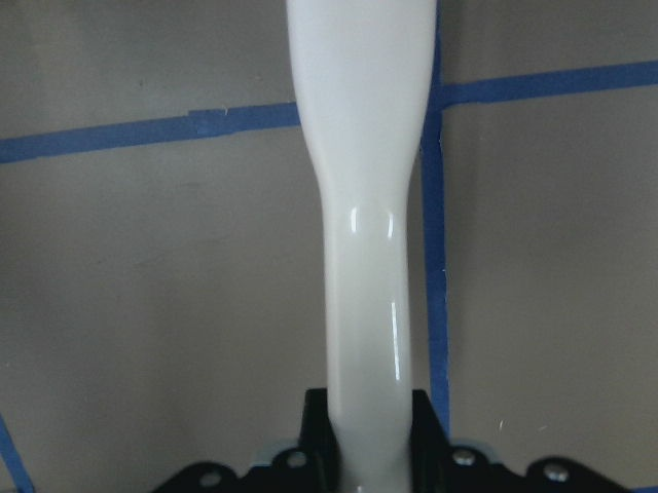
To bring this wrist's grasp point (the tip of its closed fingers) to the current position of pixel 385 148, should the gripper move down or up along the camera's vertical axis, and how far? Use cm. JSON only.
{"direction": "up", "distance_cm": 8.6}

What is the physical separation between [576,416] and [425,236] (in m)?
0.142

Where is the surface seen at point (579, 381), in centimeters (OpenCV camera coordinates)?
(13.3, 7.5, 25.7)

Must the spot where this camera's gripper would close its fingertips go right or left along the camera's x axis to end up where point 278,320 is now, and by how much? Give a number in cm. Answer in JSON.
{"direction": "left", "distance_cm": 3.9}

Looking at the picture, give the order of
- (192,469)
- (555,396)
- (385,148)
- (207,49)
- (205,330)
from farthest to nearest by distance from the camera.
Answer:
1. (555,396)
2. (205,330)
3. (207,49)
4. (385,148)
5. (192,469)

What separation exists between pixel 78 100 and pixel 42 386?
0.152 metres

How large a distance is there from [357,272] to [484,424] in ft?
0.597

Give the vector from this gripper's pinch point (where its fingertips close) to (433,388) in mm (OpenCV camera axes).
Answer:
(42, 18, 96)

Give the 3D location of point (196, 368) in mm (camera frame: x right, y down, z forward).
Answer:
(-72, 65, 247)

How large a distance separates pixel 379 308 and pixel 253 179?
0.346 feet

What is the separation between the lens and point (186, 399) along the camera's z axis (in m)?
0.254

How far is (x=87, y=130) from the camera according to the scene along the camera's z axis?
201 millimetres

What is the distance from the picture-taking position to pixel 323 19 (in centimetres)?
12.7

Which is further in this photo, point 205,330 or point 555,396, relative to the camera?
point 555,396

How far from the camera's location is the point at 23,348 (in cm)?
23.9

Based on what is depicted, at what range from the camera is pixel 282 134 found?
0.205 metres

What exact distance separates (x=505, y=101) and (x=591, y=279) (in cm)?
10.1

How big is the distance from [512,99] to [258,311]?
153 millimetres

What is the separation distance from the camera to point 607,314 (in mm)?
244

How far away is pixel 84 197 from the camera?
0.212m

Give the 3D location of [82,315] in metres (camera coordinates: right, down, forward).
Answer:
(-0.124, 0.036, 0.233)

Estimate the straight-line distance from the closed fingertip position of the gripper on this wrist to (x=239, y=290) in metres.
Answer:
0.099

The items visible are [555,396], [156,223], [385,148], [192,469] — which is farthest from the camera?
[555,396]

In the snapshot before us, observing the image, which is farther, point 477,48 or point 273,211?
point 273,211

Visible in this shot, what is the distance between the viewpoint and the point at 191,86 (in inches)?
7.74

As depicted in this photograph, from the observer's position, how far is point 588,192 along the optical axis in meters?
0.220

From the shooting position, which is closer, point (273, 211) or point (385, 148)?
point (385, 148)
